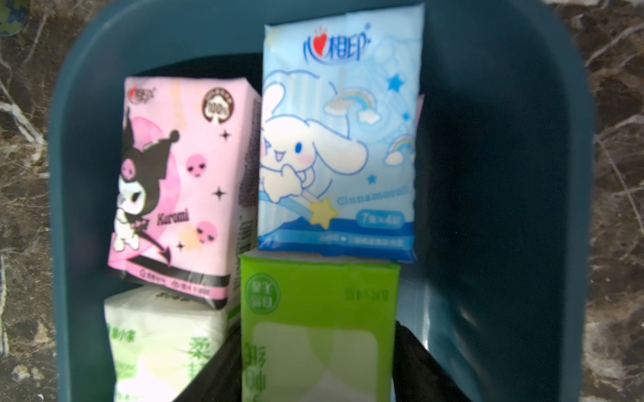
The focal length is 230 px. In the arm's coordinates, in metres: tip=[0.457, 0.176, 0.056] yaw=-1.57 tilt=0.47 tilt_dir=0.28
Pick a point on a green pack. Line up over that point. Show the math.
Green pack: at (318, 306)
Spot straight below the gripper: (320, 335)
Gap right in the picture ≈ 0.003 m
Gap up in the picture ≈ 0.022 m
Picture right, in the arm's axes = (cos(yaw), sin(yaw)) = (cos(-1.57), sin(-1.57)) = (0.001, -1.000)
Picture up, in the arm's axes = (-sin(yaw), cos(yaw)) = (1.000, 0.001)
Move = gap right · picture right + gap up · picture up = 0.003 · (0.001, -1.000) + 0.022 · (1.000, 0.001) = (0.022, -0.003) m
Goal = tip + move = (0.457, 0.176) + (0.022, -0.003) = (0.479, 0.173) m
Length of the move = √(0.022² + (-0.003)²) = 0.022 m
Lined up to begin with (within 0.02 m)? 0.022 ≥ 0.02, so no
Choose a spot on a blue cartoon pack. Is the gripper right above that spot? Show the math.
Blue cartoon pack: at (343, 64)
Spot straight below the gripper: (320, 335)
Gap right in the picture ≈ 0.010 m
Gap up in the picture ≈ 0.093 m
Picture right, in the arm's axes = (cos(yaw), sin(yaw)) = (cos(-1.57), sin(-1.57)) = (0.001, -1.000)
Picture up, in the arm's axes = (-sin(yaw), cos(yaw)) = (1.000, 0.001)
Move = gap right · picture right + gap up · picture up = 0.010 · (0.001, -1.000) + 0.093 · (1.000, 0.001) = (0.093, -0.010) m
Goal = tip + move = (0.457, 0.176) + (0.093, -0.010) = (0.550, 0.166) m
Length of the move = √(0.093² + (-0.010)²) = 0.094 m
Lined up (within 0.02 m)? 0.094 ≥ 0.02, so no
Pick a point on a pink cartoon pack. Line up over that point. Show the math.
Pink cartoon pack: at (186, 200)
Spot straight below the gripper: (320, 335)
Gap right in the picture ≈ -0.044 m
Gap up in the picture ≈ 0.053 m
Picture right, in the arm's axes = (cos(yaw), sin(yaw)) = (cos(-1.57), sin(-1.57)) = (0.001, -1.000)
Picture up, in the arm's axes = (-sin(yaw), cos(yaw)) = (1.000, 0.001)
Move = gap right · picture right + gap up · picture up = -0.044 · (0.001, -1.000) + 0.053 · (1.000, 0.001) = (0.053, 0.044) m
Goal = tip + move = (0.457, 0.176) + (0.053, 0.044) = (0.510, 0.220) m
Length of the move = √(0.053² + 0.044²) = 0.069 m
Lined up to begin with (within 0.02 m)? 0.069 ≥ 0.02, so no
